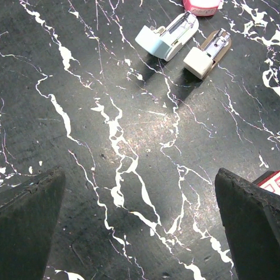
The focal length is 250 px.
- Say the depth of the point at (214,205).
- 0.260 m
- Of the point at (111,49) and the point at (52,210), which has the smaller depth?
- the point at (52,210)
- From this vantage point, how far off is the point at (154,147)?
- 0.267 m
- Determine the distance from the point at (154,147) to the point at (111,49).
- 0.120 m
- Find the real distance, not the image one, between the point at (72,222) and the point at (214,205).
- 0.145 m
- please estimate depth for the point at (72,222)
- 0.250 m
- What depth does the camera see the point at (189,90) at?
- 0.280 m
